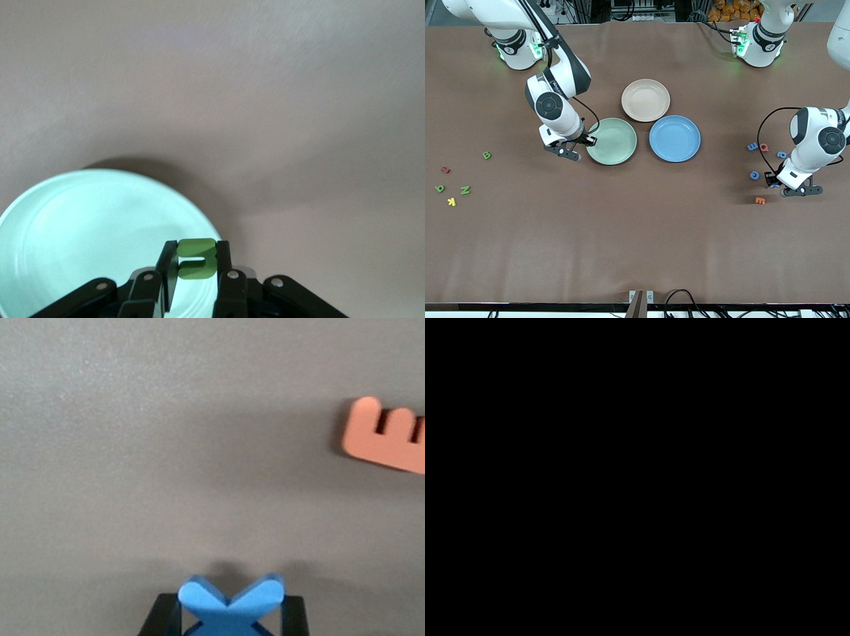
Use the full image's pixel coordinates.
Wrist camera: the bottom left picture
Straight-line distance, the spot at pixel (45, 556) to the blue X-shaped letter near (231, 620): 7.7 cm.
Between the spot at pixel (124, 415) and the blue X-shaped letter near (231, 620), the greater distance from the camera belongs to the spot at pixel (124, 415).
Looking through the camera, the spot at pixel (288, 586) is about 18.0 cm away.
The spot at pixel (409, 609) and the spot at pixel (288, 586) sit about 4.4 cm from each other.
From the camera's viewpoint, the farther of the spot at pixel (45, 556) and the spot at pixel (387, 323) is the spot at pixel (45, 556).
